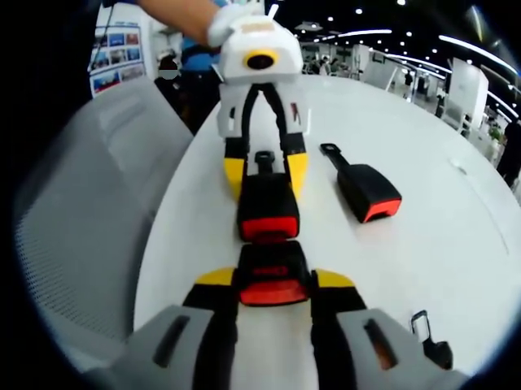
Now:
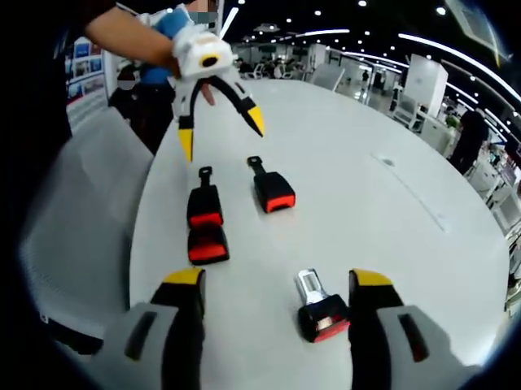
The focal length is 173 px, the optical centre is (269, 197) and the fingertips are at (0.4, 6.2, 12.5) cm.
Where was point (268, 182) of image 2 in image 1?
[363, 177]
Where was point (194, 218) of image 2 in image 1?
[250, 224]
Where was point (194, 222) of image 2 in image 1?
[251, 229]
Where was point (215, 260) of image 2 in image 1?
[291, 303]
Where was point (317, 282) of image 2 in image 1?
[427, 329]
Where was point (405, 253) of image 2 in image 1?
out of view
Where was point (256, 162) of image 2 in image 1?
[332, 150]
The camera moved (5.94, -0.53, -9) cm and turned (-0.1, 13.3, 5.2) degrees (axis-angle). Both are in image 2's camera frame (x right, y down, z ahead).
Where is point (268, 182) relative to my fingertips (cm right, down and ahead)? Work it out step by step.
Same point in image 1: (363, 177)
Lens distortion: too large to triangulate
Depth: about 27.1 cm
Right of the camera = (x - centre x) * depth / focal length = (268 - 269) * 27.1 / 173 = -0.2 cm
Down from the camera = (y - centre y) * depth / focal length = (182 - 197) * 27.1 / 173 = -2.3 cm
Offset = (right, down, depth) - fingertips = (-0.2, -2.3, 27.1) - (0.4, 6.2, 12.5) = (-0.6, -8.5, 14.6) cm
Would closing now pinch that exact spot? no
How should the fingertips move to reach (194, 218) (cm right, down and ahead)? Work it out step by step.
Same point in image 1: (250, 224)
Lens distortion: too large to triangulate
Depth: about 21.6 cm
Right of the camera: about -10.2 cm
Down from the camera: about 2.9 cm
Offset = (right, down, depth) - fingertips = (-10.2, 2.9, 21.6) - (0.4, 6.2, 12.5) = (-10.6, -3.3, 9.1) cm
Would closing now pinch that exact spot? no
